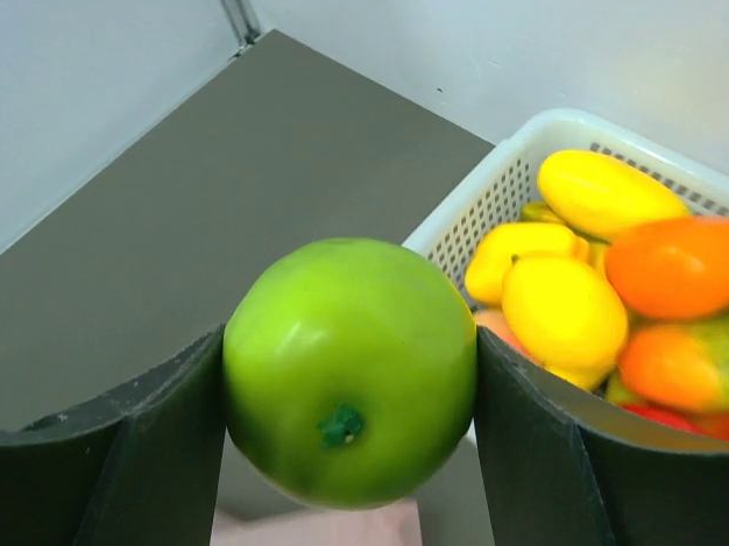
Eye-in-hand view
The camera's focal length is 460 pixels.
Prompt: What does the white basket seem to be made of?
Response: Plastic

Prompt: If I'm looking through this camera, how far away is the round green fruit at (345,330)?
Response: 10.4 centimeters

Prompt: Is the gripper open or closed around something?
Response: The gripper is closed around an object, with its jaws held apart by it.

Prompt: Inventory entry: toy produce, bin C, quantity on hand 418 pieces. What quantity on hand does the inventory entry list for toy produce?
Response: The entry lists 418 pieces on hand.

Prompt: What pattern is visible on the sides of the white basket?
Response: The sides of the basket have a grid of small holes.

